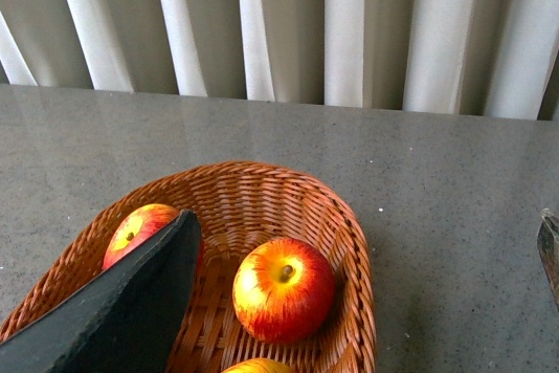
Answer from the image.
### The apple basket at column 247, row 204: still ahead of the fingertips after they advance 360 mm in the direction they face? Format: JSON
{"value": false}

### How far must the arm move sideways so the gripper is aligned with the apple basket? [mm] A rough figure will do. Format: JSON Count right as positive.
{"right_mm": -88}

